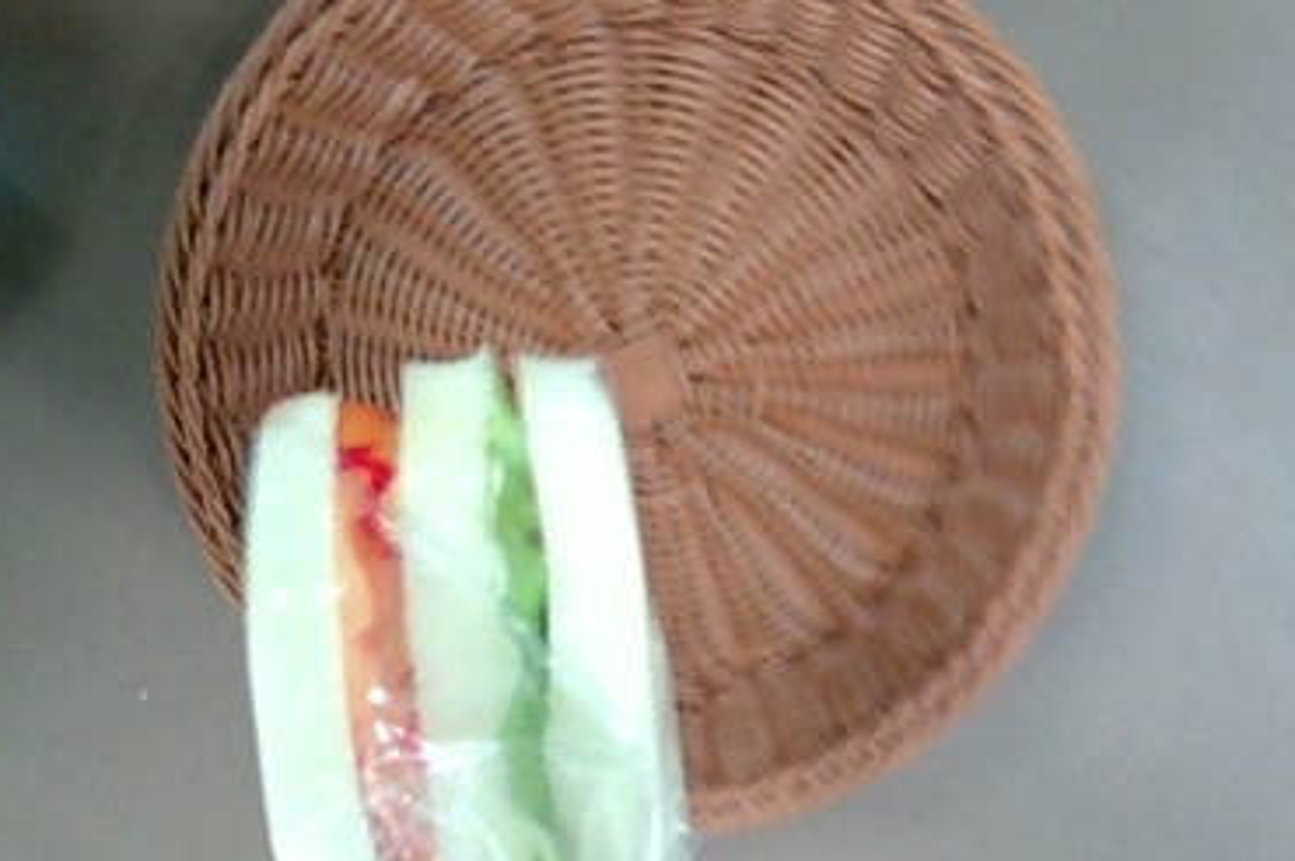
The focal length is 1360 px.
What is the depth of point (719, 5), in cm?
40.7
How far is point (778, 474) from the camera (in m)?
0.457
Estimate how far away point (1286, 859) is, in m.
0.507
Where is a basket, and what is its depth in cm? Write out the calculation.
Pixel: (652, 117)
Edges: (220, 95), (1086, 524)
Span in pixels = √((1086 - 220)² + (524 - 95)²) = 966 px
Real span ≈ 28.7 cm
Depth = focal length × real span / span in pixels = 1360 × 28.7 / 966 = 40.4 cm
